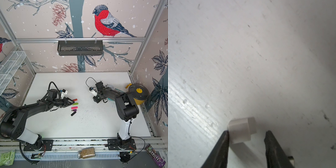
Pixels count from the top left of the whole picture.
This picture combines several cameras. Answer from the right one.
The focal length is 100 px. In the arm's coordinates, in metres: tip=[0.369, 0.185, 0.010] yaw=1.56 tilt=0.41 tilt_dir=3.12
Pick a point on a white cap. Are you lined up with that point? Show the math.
White cap: at (241, 130)
Spot straight below the gripper: (247, 136)
Offset right in the picture ~ -0.006 m
Offset up in the picture ~ 0.008 m
Picture right, in the arm's axes = (cos(yaw), sin(yaw)) = (cos(1.56), sin(1.56)) = (0.011, 1.000)
Picture up, in the arm's axes = (-sin(yaw), cos(yaw)) = (-1.000, 0.011)
Move = offset right * picture right + offset up * picture up = -0.006 * (0.011, 1.000) + 0.008 * (-1.000, 0.011) = (-0.008, -0.006) m
Goal = tip + move = (0.369, 0.185) + (-0.008, -0.006) = (0.361, 0.179) m
Distance to move = sqrt((-0.008)**2 + (-0.006)**2) = 0.010 m
Lined up (within 0.02 m)? 0.010 < 0.02, so yes
